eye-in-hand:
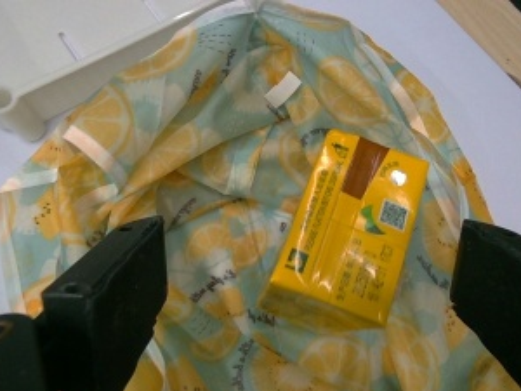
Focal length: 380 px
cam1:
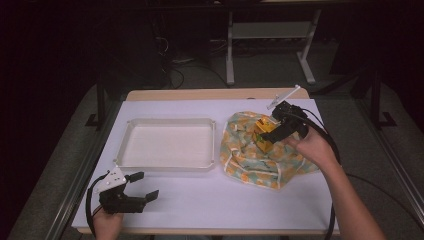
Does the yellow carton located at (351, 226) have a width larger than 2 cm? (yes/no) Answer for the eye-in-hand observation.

yes

